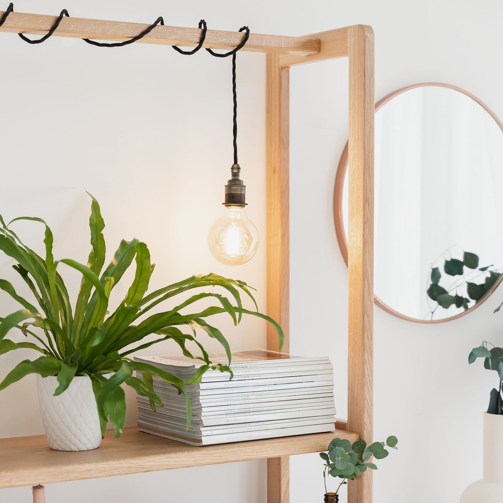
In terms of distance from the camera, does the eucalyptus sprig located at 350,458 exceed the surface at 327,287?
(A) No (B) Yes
(A)
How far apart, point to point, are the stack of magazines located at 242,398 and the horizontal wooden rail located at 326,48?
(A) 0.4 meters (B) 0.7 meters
(B)
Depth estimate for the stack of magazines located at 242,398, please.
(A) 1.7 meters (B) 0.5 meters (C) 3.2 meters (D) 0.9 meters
(A)
